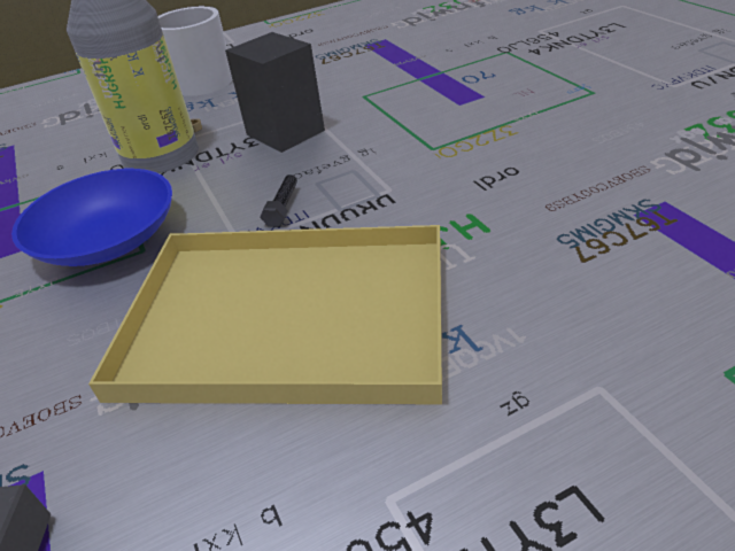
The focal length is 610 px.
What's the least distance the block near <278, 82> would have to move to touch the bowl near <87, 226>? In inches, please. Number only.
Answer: 3.9
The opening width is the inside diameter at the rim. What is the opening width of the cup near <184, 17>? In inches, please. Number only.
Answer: 2.2
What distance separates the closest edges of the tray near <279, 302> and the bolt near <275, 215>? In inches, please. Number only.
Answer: 0.9
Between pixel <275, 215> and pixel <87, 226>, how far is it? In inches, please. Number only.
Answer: 5.5
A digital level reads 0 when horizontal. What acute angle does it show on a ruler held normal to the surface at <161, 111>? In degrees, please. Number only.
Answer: 0
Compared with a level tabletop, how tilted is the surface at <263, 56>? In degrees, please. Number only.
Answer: 1
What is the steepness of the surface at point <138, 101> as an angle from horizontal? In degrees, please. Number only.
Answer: 90
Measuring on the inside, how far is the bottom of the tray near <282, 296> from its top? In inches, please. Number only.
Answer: 0.5
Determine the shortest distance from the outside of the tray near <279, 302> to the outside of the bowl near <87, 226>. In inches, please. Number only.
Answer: 0.4
